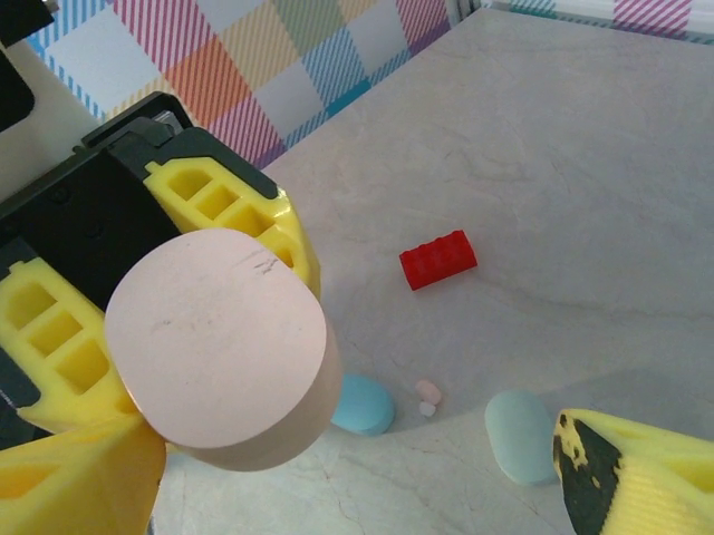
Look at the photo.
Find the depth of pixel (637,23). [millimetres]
515
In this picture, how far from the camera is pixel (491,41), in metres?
0.607
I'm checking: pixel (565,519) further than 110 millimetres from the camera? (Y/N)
Y
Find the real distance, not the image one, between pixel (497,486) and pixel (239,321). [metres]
0.268
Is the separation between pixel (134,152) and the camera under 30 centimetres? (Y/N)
Y
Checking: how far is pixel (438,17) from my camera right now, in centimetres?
71.9
